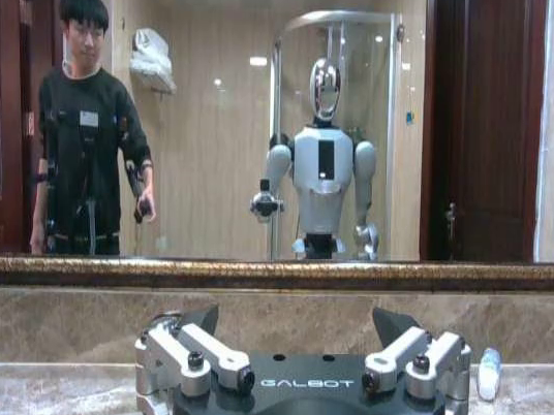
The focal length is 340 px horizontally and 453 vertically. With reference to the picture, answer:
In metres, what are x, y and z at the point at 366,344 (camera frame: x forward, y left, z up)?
(0.752, -0.197, -0.227)

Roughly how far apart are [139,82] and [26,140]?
0.818 m

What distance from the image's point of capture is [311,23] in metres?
2.534

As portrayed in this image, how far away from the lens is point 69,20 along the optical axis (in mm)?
1459

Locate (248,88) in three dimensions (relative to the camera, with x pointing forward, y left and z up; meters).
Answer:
(2.912, 0.254, 0.783)

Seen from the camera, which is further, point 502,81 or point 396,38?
point 396,38

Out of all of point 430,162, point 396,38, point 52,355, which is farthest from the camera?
point 396,38

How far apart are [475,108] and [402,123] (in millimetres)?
591

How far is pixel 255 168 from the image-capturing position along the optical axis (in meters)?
2.883

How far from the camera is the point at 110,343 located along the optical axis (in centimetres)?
75.2

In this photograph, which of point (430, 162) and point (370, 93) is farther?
point (370, 93)

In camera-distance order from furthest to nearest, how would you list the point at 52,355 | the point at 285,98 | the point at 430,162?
the point at 285,98, the point at 430,162, the point at 52,355

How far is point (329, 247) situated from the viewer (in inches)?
59.44

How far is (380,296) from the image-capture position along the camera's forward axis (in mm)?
756

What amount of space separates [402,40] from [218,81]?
1496mm

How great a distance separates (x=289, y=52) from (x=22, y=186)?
1998mm

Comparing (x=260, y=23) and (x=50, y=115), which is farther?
(x=260, y=23)

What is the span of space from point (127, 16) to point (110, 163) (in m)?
1.157

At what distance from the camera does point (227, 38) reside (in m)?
2.904

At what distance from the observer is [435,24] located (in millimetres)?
1838

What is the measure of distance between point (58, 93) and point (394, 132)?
6.443ft

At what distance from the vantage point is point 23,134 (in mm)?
1903

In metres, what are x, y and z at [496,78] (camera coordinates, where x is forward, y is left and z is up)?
(1.508, -0.989, 0.436)
